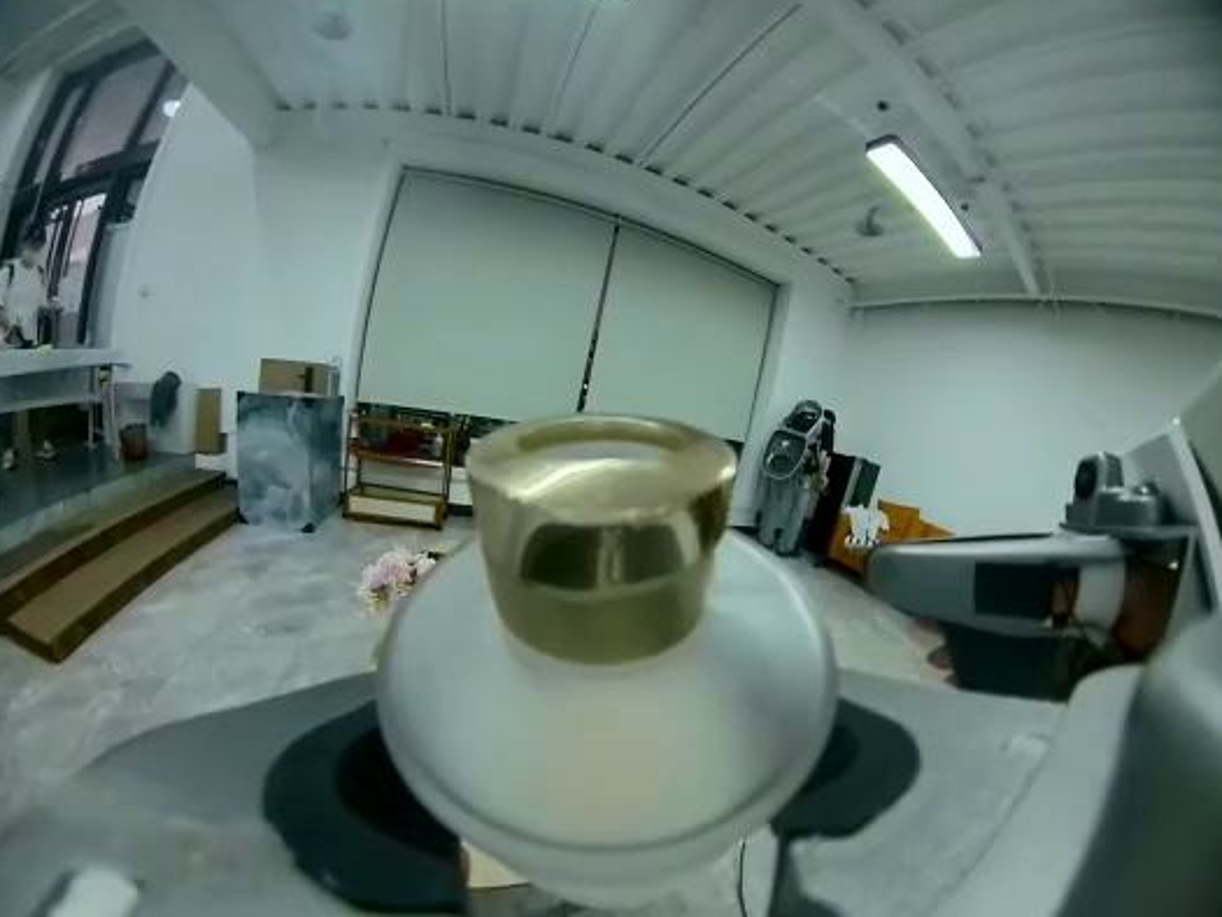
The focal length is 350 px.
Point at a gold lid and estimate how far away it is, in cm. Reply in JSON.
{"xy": [601, 536], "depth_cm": 5.7}
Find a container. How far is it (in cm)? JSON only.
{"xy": [606, 676], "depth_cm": 6.1}
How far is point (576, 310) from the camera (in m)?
2.40
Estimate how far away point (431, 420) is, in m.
2.34
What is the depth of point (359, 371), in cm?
209.9
